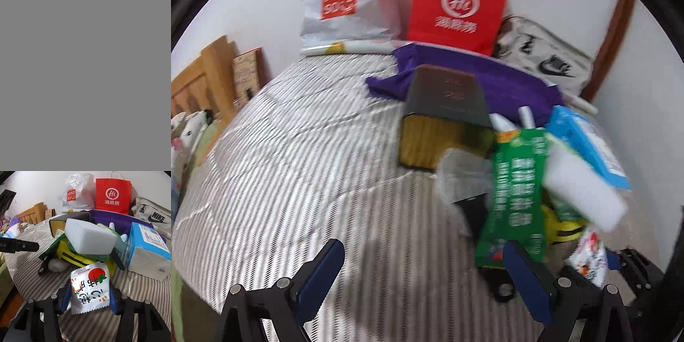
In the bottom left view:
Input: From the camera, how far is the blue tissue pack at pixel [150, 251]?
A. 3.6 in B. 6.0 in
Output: A.
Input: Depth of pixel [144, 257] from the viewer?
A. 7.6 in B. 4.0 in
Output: B.
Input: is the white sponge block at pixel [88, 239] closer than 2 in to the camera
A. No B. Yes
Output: A.
